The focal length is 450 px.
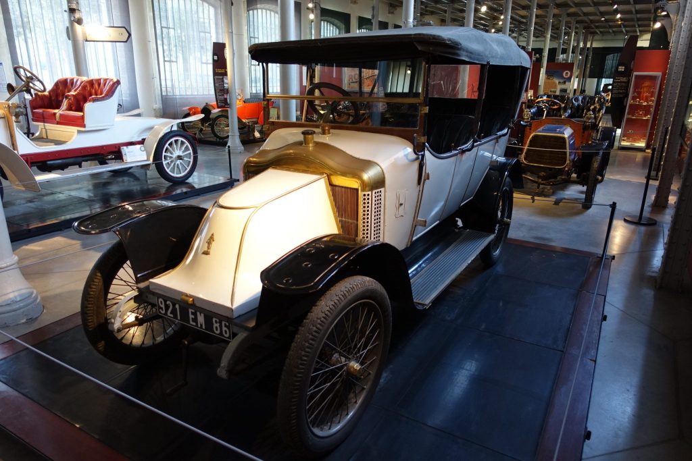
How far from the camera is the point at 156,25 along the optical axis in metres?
12.6

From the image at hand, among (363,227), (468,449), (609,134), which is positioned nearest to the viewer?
(468,449)

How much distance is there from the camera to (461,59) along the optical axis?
2.60m

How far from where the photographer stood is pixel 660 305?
3457 mm

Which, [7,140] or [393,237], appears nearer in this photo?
[393,237]

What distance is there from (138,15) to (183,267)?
12.2 m

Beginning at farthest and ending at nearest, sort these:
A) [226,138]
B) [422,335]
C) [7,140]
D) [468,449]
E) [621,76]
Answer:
[621,76] → [226,138] → [7,140] → [422,335] → [468,449]

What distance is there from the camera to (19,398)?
89.0 inches

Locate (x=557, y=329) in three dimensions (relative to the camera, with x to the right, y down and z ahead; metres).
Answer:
(1.40, 0.65, 3.00)

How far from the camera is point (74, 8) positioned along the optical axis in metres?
7.76

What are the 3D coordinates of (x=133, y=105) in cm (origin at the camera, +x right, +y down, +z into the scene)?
(-583, -343, 1238)

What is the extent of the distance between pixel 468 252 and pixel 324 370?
6.21ft

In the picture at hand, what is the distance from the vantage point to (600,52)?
3247 cm

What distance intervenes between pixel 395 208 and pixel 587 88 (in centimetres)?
3668

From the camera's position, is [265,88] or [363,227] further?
[265,88]

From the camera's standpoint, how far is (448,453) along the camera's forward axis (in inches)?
77.0

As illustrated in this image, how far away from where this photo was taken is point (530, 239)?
4.96 metres

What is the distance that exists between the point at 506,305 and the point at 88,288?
271cm

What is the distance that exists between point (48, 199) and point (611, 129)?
31.1 feet

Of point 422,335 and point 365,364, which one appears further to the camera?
point 422,335

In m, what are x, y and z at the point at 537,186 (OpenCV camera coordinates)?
(3.06, -0.70, 7.20)

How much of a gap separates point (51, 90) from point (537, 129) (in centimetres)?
823

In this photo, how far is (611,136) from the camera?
332 inches
